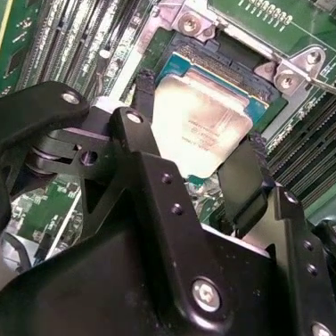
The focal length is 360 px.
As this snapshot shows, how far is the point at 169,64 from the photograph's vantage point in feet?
0.43

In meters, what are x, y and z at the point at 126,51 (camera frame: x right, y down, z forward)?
(-0.017, -0.049, 0.145)

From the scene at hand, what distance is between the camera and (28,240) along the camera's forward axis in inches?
9.27

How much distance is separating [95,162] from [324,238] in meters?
0.07

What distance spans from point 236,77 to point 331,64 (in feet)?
0.13

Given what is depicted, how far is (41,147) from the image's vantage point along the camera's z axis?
0.318 feet

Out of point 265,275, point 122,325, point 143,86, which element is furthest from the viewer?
point 143,86

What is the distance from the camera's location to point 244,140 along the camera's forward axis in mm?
150

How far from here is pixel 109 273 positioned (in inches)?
2.58

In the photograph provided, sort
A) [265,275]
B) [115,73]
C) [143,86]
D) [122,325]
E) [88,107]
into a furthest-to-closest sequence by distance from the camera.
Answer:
[115,73] > [143,86] > [88,107] > [265,275] > [122,325]

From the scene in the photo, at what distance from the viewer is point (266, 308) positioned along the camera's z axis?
0.08 m

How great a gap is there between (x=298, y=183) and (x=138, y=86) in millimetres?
103

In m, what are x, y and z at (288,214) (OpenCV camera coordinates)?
(0.037, 0.014, 0.109)

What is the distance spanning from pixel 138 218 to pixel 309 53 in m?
0.11

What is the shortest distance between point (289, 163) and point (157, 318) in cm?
13.2

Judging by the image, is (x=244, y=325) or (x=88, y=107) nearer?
(x=244, y=325)

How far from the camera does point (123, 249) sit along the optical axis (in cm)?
7.2

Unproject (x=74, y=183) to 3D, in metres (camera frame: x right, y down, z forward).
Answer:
(-0.053, 0.009, 0.200)

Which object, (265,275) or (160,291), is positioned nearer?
(160,291)

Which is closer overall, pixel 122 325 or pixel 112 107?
pixel 122 325

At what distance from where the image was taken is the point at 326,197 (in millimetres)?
188

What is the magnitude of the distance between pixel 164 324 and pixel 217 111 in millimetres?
95

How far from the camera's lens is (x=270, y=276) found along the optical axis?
0.09 meters
